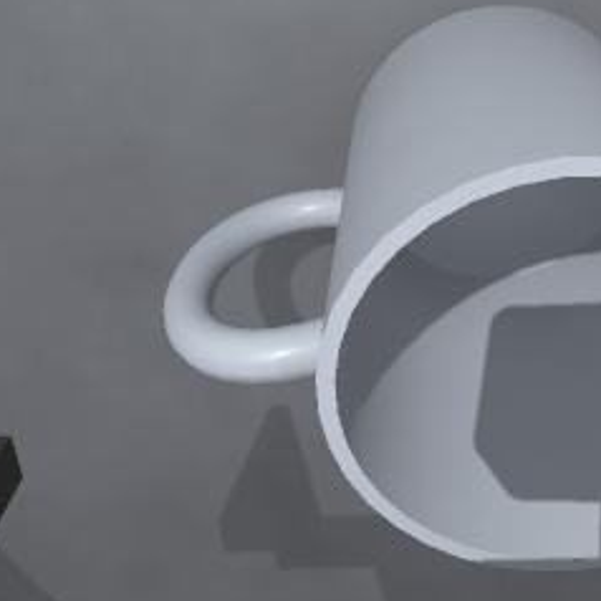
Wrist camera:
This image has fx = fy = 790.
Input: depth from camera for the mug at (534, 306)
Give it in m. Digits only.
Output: 0.210
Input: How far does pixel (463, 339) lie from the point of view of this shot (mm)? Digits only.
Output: 199
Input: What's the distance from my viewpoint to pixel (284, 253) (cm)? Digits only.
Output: 23.5
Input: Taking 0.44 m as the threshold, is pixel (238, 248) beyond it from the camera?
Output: No
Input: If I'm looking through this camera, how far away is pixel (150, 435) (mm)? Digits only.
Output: 278
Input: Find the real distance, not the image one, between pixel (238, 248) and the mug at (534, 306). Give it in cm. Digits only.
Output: 8.2
